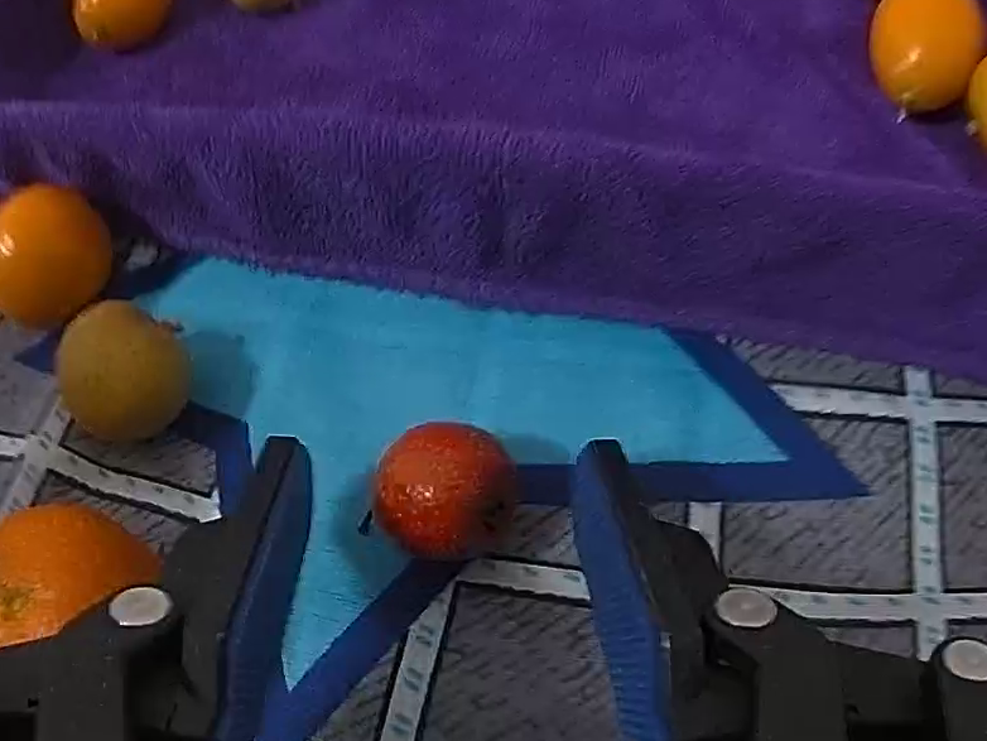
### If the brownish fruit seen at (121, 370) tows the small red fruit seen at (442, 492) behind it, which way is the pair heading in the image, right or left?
left

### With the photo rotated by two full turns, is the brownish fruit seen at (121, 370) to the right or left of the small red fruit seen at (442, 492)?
left

